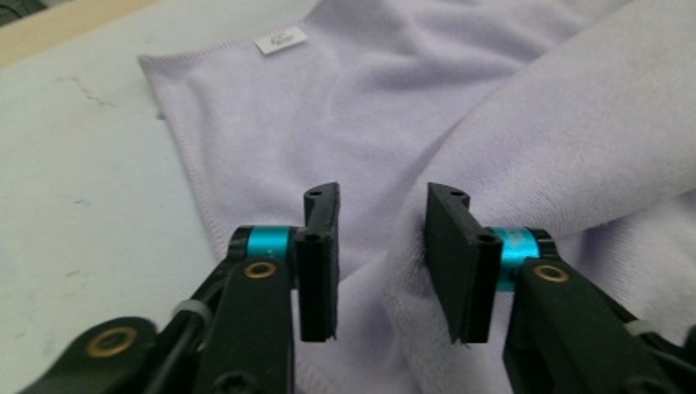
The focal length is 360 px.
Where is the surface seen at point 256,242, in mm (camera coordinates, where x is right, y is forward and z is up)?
(-21, 83, -10)

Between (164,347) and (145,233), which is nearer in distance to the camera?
(164,347)

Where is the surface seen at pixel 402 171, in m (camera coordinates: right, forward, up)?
(0.028, 0.180, 0.013)

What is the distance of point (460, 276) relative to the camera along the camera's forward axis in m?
0.08

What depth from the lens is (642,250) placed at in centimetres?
15.3

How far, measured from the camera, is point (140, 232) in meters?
0.16

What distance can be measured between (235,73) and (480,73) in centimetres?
14.8

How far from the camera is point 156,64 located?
0.21 m

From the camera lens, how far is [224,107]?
197 mm

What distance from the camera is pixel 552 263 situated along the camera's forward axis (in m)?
0.07

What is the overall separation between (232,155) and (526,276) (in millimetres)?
151

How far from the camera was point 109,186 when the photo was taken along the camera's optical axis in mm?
170

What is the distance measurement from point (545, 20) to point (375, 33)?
12.3 cm

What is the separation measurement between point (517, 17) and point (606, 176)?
168mm

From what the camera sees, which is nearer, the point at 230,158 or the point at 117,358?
the point at 117,358

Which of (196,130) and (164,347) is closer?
(164,347)

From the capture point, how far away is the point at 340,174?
0.18 metres

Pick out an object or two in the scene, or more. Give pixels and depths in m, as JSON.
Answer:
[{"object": "small white label", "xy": [281, 36], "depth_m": 0.228}]
